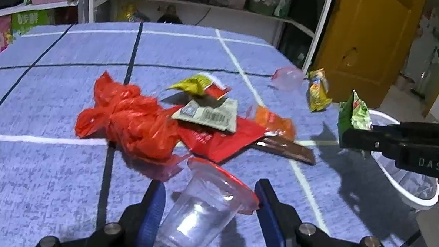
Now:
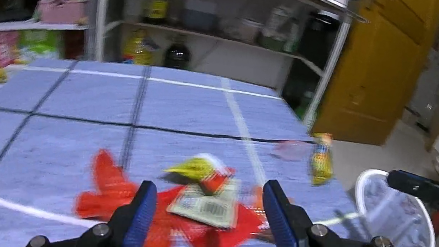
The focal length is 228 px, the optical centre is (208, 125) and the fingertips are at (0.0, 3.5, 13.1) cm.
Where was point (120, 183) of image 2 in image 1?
[121, 94]
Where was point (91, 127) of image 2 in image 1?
[90, 69]
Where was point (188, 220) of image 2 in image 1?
[190, 125]
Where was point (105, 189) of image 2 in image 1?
[108, 98]
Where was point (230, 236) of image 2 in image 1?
[233, 140]
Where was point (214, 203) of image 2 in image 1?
[215, 112]
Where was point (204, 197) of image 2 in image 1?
[205, 108]
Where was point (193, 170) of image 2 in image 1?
[192, 83]
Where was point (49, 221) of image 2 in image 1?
[50, 144]
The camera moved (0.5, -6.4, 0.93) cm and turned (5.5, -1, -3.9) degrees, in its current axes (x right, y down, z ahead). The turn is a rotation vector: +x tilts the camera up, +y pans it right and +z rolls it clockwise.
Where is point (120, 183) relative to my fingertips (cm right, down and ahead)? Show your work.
In image 1: (121, 94)
Lens distortion: too large to triangulate
Depth by eye ≈ 17.2 cm
Right of the camera ≈ -7.1 cm
Down from the camera ≈ 4.7 cm
Offset = (right, down, depth) − fingertips = (-7.1, 4.7, 17.2) − (0.0, 3.5, 13.1) = (-7.1, 1.2, 4.1) cm
Between the fingers? no
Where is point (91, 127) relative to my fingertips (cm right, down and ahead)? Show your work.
In image 1: (90, 69)
Lens distortion: too large to triangulate
Depth by eye ≈ 27.4 cm
Right of the camera ≈ -15.6 cm
Down from the camera ≈ 0.4 cm
Offset = (right, down, depth) − fingertips = (-15.6, 0.4, 27.4) − (0.0, 3.5, 13.1) = (-15.6, -3.1, 14.3) cm
Between the fingers? no
